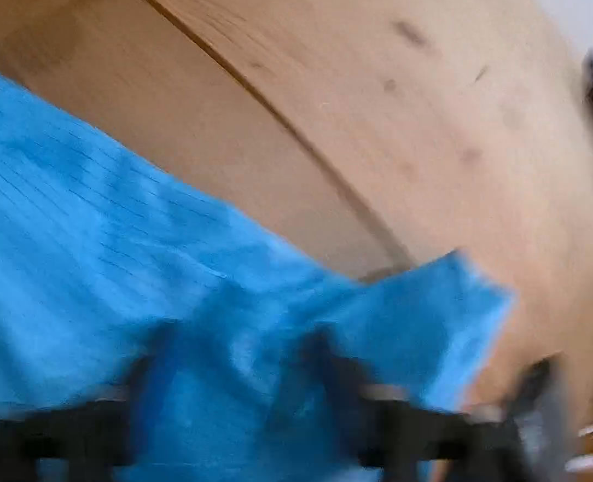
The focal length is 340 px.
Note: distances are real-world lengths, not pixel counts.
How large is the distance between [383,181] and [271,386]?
0.410ft

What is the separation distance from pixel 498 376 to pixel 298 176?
192 mm

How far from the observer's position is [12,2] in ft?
0.402

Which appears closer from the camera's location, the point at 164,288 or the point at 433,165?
the point at 164,288

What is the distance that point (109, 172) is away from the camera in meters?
0.118

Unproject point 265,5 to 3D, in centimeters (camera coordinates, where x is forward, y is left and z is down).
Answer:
(18.9, 1.5, -16.2)

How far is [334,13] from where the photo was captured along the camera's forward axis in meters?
0.212

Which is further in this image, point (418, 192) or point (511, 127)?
point (511, 127)

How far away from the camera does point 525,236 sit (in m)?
0.236

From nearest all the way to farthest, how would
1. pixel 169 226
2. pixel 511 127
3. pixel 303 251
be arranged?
pixel 169 226
pixel 303 251
pixel 511 127

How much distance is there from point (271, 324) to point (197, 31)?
16.8 centimetres

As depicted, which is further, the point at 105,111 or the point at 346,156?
the point at 346,156

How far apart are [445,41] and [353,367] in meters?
0.315

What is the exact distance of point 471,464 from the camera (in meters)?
0.058

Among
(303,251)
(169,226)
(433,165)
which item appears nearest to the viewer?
(169,226)

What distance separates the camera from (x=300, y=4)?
0.662 ft

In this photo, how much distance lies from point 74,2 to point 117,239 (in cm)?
17.2

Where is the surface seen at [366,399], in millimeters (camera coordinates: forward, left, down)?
(82, -20, 42)

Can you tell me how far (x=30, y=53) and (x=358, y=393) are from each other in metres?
0.229

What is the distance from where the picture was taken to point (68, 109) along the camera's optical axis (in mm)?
130

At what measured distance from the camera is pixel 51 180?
108 millimetres

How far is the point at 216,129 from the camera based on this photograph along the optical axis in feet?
0.510

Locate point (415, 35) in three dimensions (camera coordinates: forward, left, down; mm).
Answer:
(245, -112, -180)
